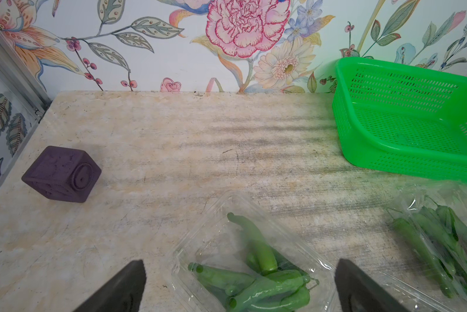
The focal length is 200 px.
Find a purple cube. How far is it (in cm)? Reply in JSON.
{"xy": [62, 174], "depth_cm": 26.9}
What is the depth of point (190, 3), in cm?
34.6
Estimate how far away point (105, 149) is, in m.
0.357
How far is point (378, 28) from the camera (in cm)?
42.4
